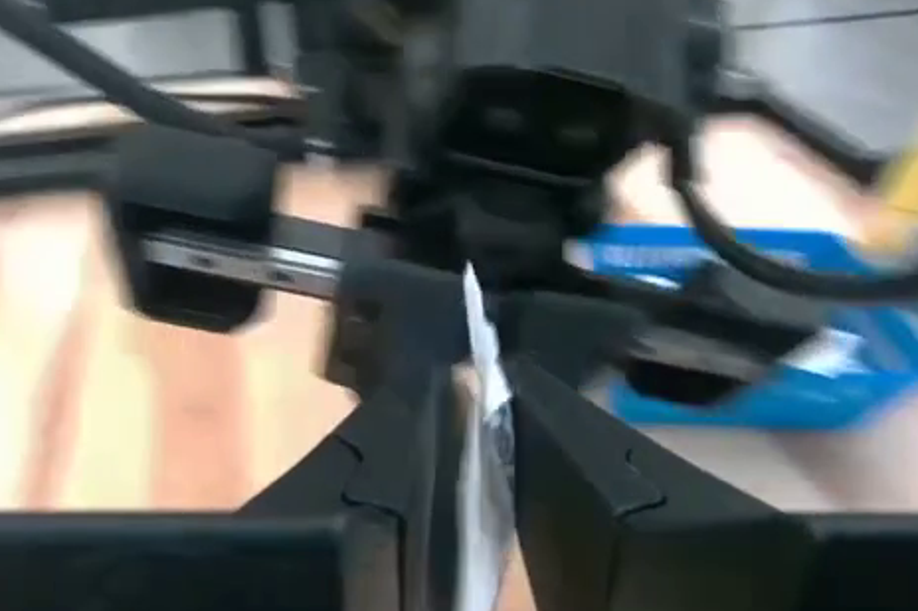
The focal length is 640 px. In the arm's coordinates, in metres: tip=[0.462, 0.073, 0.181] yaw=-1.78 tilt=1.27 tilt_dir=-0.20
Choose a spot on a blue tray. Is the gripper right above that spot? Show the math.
Blue tray: pixel (871, 362)
Going straight down, the gripper lands: below the picture
Gap right in the picture: about 0.206 m
Gap up in the picture: about 0.139 m
Picture right, in the arm's axes = (cos(yaw), sin(yaw)) = (cos(-1.78), sin(-1.78)) = (-0.208, -0.978)
Picture up, in the arm's axes = (-sin(yaw), cos(yaw)) = (0.978, -0.208)
Move = gap right * picture right + gap up * picture up = 0.206 * (-0.208, -0.978) + 0.139 * (0.978, -0.208) = (0.093, -0.230) m
Goal = tip + move = (0.462, 0.073) + (0.093, -0.230) = (0.555, -0.157) m
Length of the move = sqrt(0.093^2 + (-0.230)^2) = 0.248 m
Lined up (within 0.02 m)? 0.248 >= 0.02, so no
